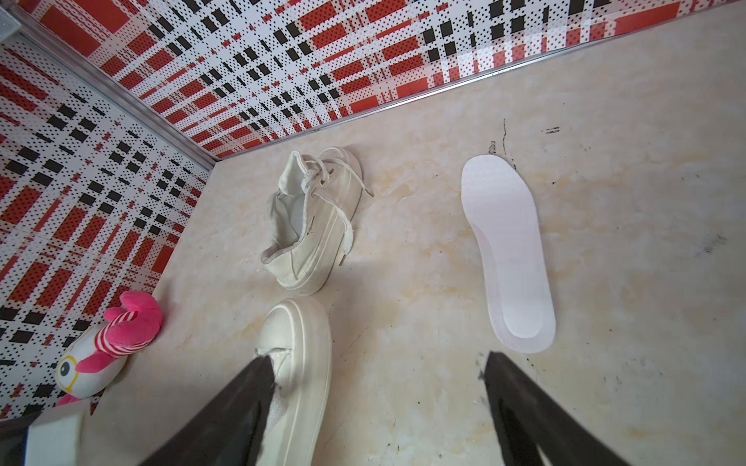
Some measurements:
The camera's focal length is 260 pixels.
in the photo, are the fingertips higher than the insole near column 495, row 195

No.

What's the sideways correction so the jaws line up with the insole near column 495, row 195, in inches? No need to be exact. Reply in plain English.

The arm's lateral step to align the jaws with the insole near column 495, row 195 is 6 in to the right.

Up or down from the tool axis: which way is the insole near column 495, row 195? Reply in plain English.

In the end effector's frame, pointing straight at the insole near column 495, row 195 requires the gripper to move down.

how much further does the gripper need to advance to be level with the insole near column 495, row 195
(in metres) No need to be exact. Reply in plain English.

In the gripper's forward direction, the gap from the tips to the insole near column 495, row 195 measures 0.26 m.

